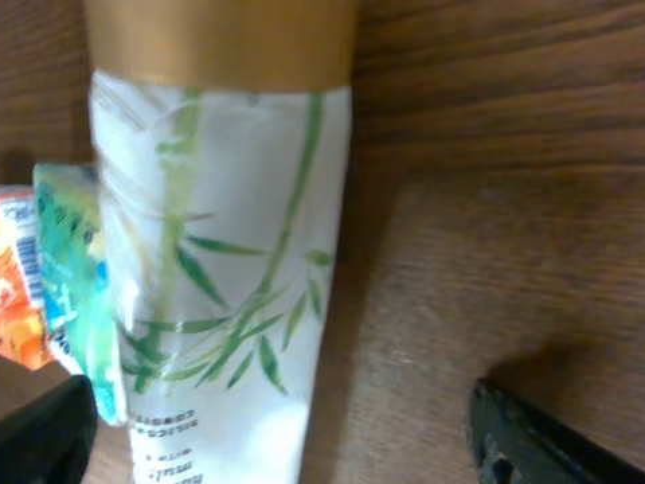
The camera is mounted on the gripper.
<question>Can you tell how far the surface at (172, 67) is from the camera? (in meters)</question>
<answer>0.065</answer>
<question>distance camera the surface at (309, 98)
(in meters)</question>
<answer>0.077</answer>
<question>The surface at (176, 94) — depth? (in meters)</question>
<answer>0.065</answer>
<question>How far would I have to move to get from the surface at (359, 132) to the surface at (190, 65) in a straight line? (in meters)</question>
<answer>0.043</answer>
<question>How far from the camera would you say the surface at (630, 273) is? (in meters)</question>
<answer>0.081</answer>
<question>please estimate depth for the surface at (23, 43)
(in meters)</question>
<answer>0.152</answer>
<question>What's the distance from my viewpoint to the surface at (190, 65)? (in meters)</question>
<answer>0.066</answer>
<question>what is distance of the surface at (359, 132) to the camera
(in meters)</question>
<answer>0.098</answer>
